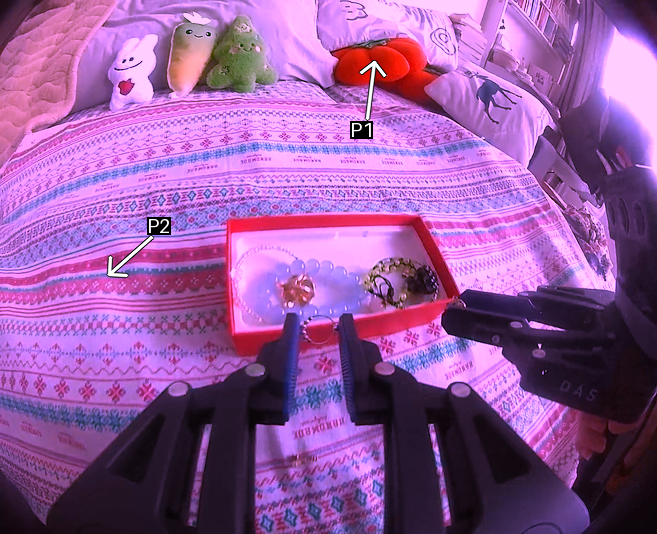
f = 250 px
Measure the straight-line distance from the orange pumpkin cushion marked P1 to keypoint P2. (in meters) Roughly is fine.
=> 0.79m
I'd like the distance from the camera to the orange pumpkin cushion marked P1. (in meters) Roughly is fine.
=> 0.56m
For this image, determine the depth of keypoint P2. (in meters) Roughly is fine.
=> 0.18m
